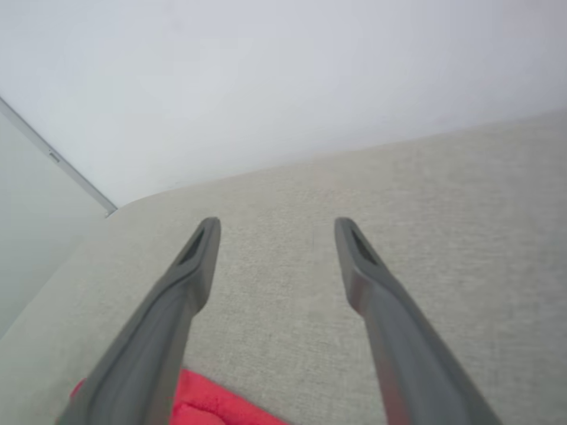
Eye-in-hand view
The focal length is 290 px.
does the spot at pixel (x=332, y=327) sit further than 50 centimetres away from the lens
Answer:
No
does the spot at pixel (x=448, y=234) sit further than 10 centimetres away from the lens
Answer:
Yes
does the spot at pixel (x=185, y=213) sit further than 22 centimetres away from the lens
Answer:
Yes
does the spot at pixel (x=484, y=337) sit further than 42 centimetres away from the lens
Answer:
No
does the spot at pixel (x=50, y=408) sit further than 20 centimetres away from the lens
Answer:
Yes
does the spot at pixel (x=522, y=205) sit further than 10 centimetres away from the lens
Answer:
Yes
